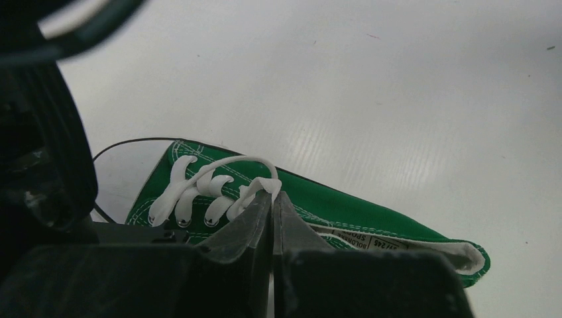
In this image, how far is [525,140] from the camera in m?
0.256

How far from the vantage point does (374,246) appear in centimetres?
16.5

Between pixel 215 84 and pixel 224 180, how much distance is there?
146 millimetres

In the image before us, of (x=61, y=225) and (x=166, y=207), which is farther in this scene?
(x=166, y=207)

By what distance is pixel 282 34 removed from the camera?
322mm

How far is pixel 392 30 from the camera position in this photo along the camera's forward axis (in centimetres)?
32.5

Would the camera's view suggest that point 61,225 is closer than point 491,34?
Yes

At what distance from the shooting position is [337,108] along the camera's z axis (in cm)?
27.4

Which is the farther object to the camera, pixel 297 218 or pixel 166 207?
pixel 166 207

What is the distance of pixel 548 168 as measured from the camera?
242 millimetres

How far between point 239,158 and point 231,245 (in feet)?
0.407

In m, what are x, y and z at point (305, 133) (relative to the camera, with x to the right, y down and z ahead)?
(0.018, -0.026, 0.261)

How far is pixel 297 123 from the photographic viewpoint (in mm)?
266

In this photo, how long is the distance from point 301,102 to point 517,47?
0.249m

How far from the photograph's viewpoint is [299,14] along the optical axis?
1.112 ft

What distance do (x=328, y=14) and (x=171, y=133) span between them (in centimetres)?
22.7

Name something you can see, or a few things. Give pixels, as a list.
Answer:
- long white laces (199, 189)

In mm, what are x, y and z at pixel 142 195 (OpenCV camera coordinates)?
(-94, 22, 189)
